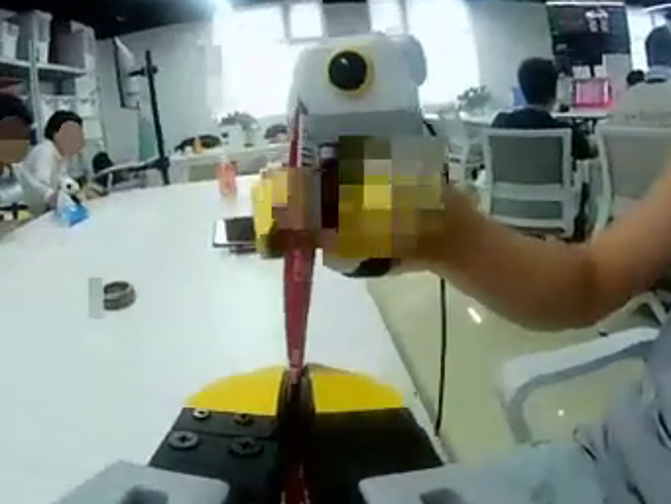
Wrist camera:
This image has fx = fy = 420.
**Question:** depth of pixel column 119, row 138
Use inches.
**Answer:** 175 inches

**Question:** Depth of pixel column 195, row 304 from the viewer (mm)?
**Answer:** 681 millimetres

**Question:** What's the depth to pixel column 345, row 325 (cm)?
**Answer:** 58 centimetres

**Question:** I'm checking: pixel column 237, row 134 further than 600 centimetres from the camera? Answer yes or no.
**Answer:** No

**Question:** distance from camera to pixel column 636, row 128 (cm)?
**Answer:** 121 centimetres

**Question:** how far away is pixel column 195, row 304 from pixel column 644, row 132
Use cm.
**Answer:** 155 centimetres

